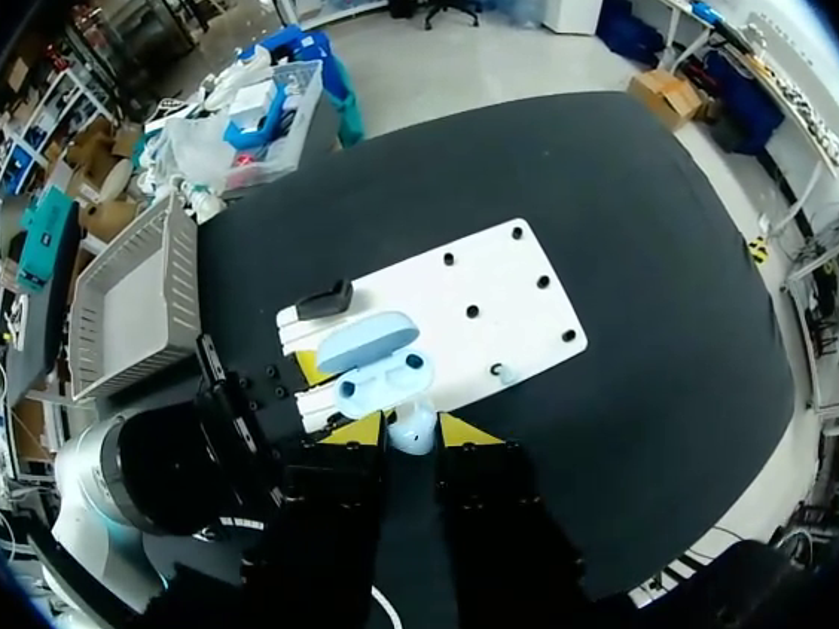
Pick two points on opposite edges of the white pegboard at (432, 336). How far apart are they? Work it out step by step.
Physical size: about 15.8 cm
Edge pixels: (403, 262), (460, 406)
Size in pixels = sqrt((460 - 403)^2 + (406 - 262)^2) = 155 px
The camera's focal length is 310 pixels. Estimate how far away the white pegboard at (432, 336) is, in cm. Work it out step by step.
Distance = focal length * physical size / size in pixels = 310 * 15.8 / 155 = 31.6 cm
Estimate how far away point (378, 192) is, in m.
0.38
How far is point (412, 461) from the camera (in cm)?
27.5
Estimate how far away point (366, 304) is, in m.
0.32
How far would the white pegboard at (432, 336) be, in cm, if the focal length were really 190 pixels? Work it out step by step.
Distance = focal length * physical size / size in pixels = 190 * 15.8 / 155 = 19.4 cm
